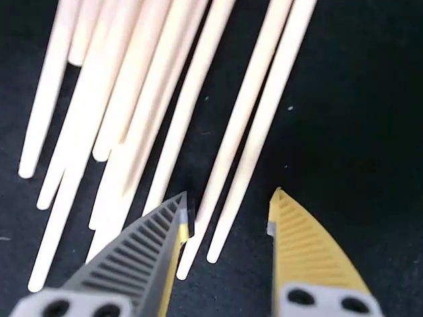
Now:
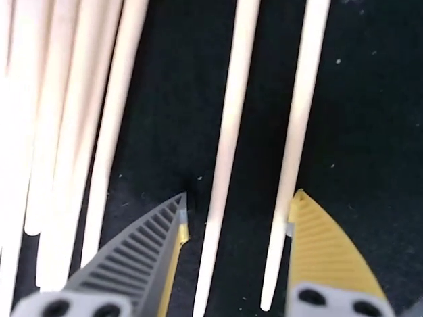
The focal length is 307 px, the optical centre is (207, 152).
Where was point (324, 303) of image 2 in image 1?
on the gripper
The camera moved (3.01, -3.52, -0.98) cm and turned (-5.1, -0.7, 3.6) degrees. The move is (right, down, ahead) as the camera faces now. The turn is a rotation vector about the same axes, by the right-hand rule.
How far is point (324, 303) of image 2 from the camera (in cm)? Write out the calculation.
Match in image 1: it moves with the camera, so can't triangulate
Depth ≈ 7.2 cm
